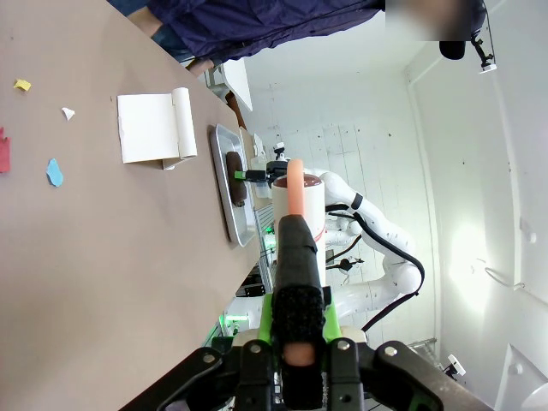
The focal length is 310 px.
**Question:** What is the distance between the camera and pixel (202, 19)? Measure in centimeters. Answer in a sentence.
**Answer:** The camera is 62.1 centimetres from pixel (202, 19).

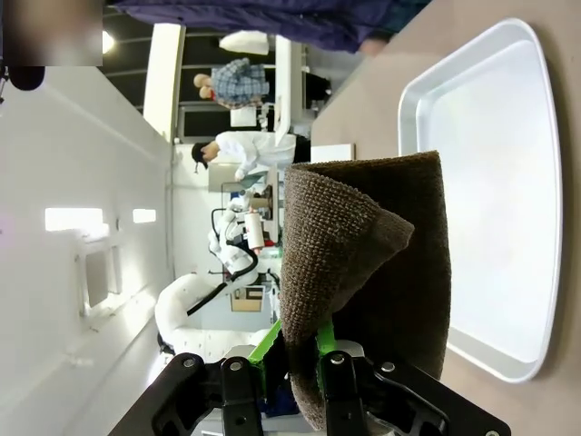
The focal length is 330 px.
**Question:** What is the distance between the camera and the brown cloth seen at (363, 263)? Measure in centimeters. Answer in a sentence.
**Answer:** The camera is 11.7 centimetres from the brown cloth seen at (363, 263).

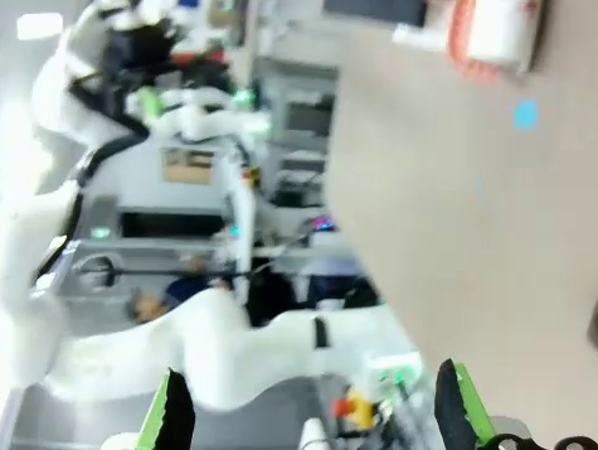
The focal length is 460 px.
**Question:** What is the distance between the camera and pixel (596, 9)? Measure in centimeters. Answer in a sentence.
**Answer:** The camera is 25.3 centimetres from pixel (596, 9).

